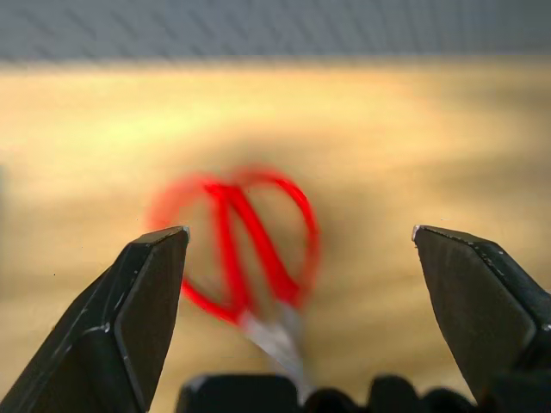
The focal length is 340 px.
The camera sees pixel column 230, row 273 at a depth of 18.5 centimetres.
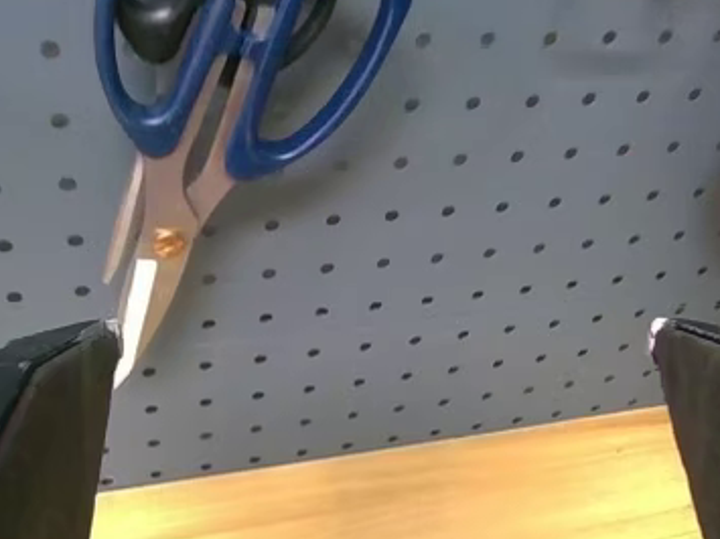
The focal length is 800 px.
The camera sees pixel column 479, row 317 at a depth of 37.5 centimetres.
